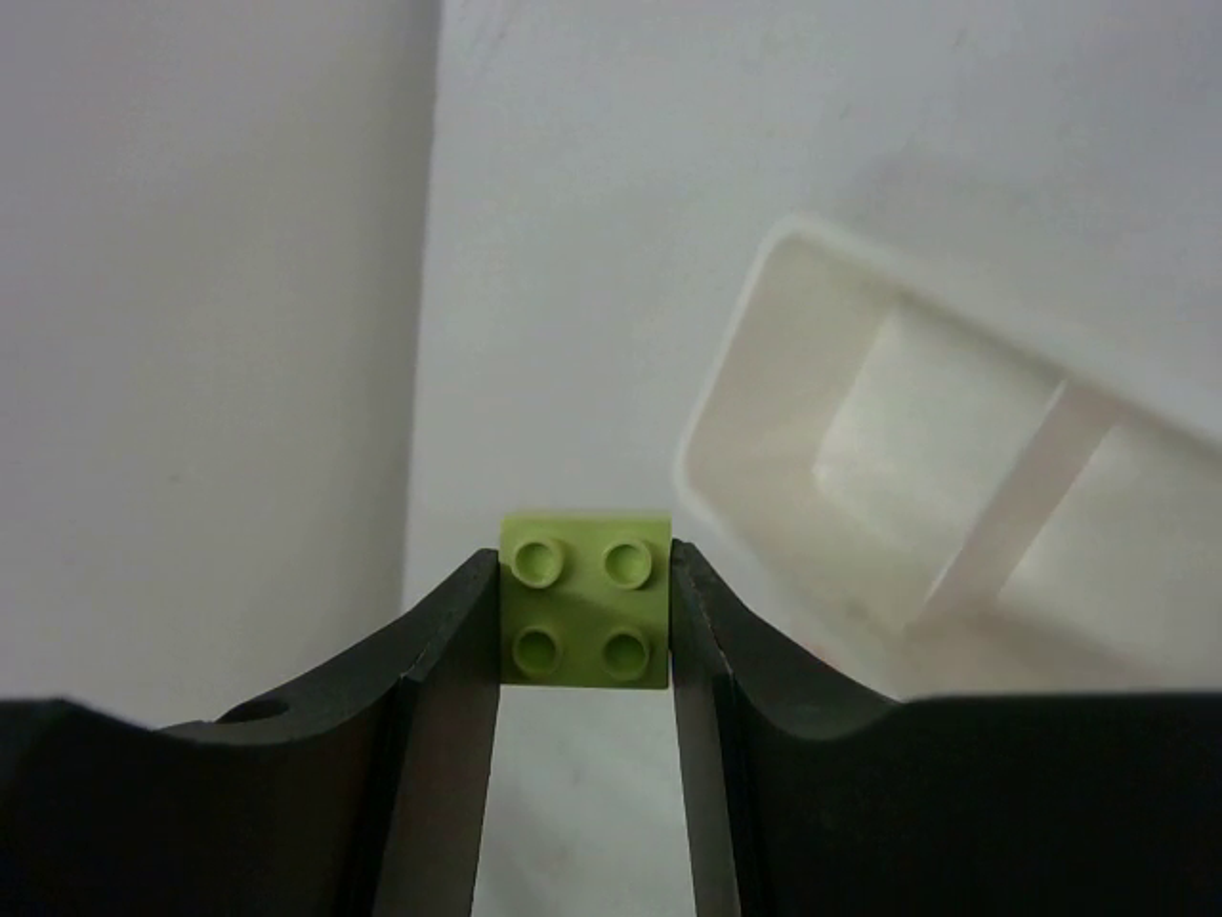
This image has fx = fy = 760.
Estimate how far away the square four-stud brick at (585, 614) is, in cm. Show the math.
Actual size ≈ 3.2 cm
Edges: (585, 512), (585, 686)
Size in pixels = 686 - 512 = 174 px
Depth = focal length · actual size / size in pixels = 760 · 3.2 / 174 = 14.0 cm
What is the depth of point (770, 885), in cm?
6.3
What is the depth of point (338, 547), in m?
0.682
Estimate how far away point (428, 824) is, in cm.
8.3
